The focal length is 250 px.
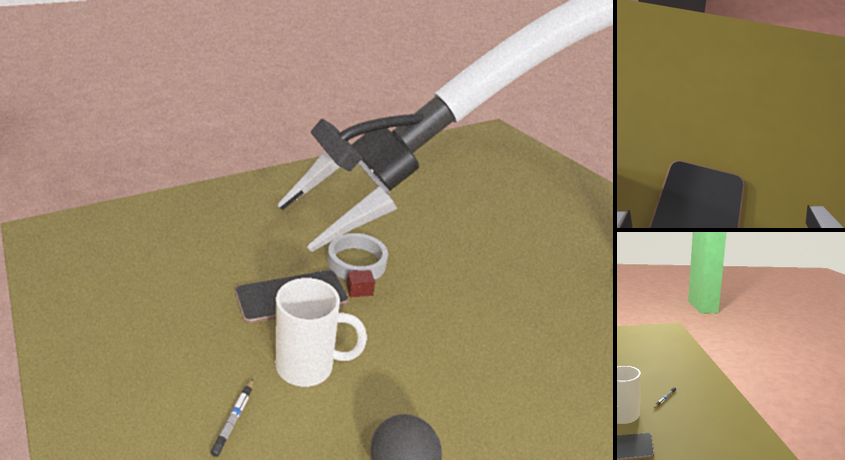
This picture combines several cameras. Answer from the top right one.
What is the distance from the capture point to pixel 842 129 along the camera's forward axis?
32.6 cm

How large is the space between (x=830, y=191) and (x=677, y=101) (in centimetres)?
19.4

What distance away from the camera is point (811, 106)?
1.115 feet

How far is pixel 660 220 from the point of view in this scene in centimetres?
20.9

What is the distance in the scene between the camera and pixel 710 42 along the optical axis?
0.379m

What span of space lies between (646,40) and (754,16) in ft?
4.662

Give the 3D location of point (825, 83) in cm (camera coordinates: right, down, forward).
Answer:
(13.7, -4.4, 37.5)

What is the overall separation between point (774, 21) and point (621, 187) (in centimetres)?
161.7

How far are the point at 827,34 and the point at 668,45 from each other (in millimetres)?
282

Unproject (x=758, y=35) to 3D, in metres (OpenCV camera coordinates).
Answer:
(0.045, -0.128, 0.415)

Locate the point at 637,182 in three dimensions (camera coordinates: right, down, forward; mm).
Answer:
(-87, 63, 231)

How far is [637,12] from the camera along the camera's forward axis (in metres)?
0.385

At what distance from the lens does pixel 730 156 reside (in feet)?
0.883

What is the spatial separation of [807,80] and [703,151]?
19.5 cm

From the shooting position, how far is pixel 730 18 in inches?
16.84

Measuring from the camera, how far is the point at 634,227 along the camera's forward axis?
0.208 m

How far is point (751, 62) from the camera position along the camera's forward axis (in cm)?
36.9
